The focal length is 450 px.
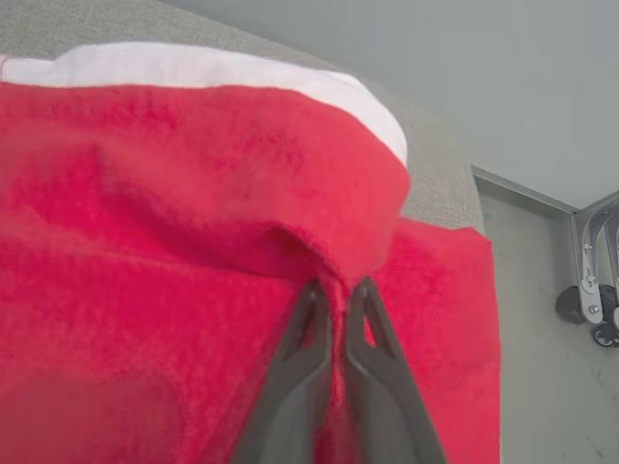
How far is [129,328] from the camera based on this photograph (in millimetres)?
137

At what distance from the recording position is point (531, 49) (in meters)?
0.544

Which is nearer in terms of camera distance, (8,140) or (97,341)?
(97,341)

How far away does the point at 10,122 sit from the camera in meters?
0.165

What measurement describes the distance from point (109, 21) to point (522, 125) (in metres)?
0.573

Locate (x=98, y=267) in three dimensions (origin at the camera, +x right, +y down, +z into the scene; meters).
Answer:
(-0.064, 0.011, 0.139)

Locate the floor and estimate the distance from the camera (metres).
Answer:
(566, 393), 0.707 metres

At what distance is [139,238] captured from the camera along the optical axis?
143 mm

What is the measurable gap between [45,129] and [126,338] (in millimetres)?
80

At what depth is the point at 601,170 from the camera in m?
0.691

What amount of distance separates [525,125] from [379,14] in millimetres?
274

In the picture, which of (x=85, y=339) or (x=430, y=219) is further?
(x=430, y=219)

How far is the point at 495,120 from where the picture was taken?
2.123 feet

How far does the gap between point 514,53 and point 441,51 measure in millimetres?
89

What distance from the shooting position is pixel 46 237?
0.139 metres

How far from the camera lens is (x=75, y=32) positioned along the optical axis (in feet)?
0.794

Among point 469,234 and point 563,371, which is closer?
point 469,234

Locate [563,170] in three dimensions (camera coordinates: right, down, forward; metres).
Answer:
(0.411, -0.099, 0.711)
